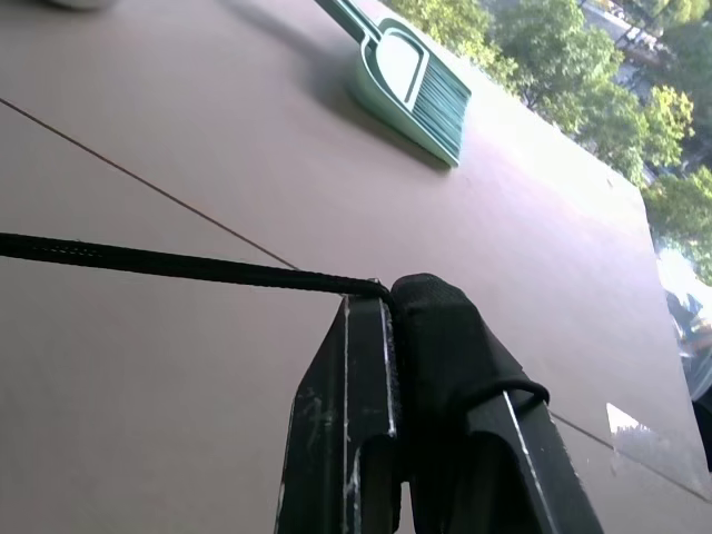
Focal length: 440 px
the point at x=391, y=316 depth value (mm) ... 77
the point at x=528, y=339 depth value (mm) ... 316
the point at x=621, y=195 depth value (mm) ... 605
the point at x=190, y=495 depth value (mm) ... 151
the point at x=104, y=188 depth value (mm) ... 212
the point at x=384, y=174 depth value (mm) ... 341
